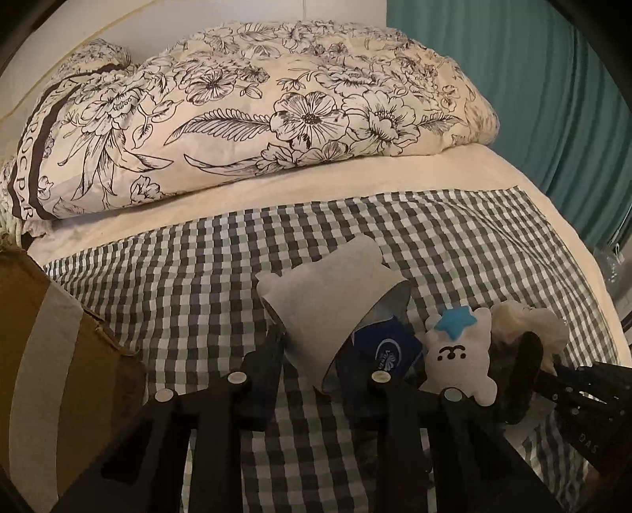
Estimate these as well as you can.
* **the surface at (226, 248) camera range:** 0.23 metres
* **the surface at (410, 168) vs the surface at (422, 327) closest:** the surface at (422, 327)
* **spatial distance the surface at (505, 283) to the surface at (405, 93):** 0.31 metres
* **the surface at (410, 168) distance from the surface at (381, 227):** 0.16 metres
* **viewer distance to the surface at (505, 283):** 0.18 metres
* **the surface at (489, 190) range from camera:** 0.26 metres
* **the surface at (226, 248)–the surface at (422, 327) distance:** 0.19 metres
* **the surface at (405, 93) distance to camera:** 0.29 metres
